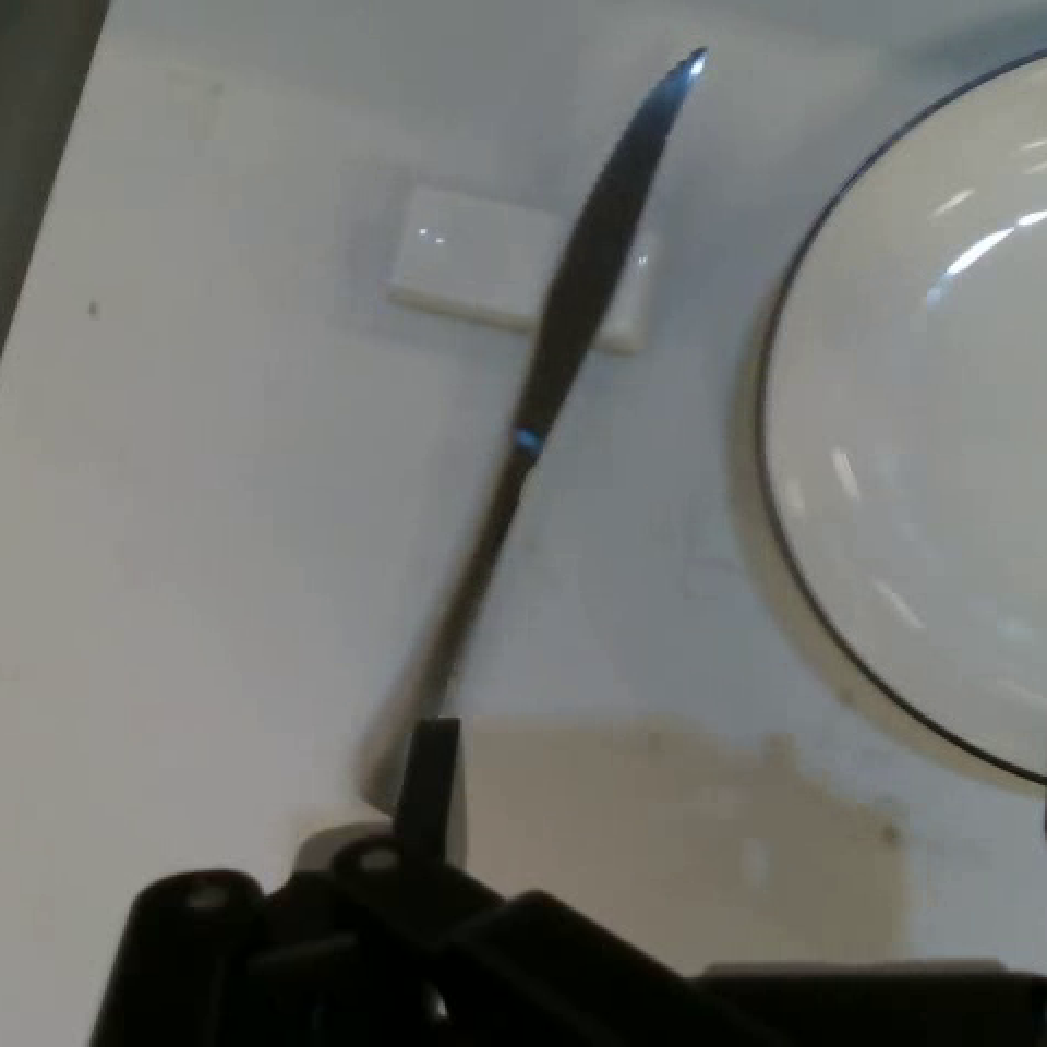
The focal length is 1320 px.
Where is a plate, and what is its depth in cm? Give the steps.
Pixel: (1013, 417)
Edge pixels: (981, 83), (981, 755)
Size in the image = 755 - 83 = 672 px
True size ≈ 16.9 cm
Depth = focal length · true size / size in the image = 1320 · 16.9 / 672 = 33.2 cm
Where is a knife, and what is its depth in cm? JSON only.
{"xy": [552, 391], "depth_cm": 37.7}
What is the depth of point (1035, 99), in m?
0.341
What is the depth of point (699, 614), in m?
0.366
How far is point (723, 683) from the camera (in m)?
0.363
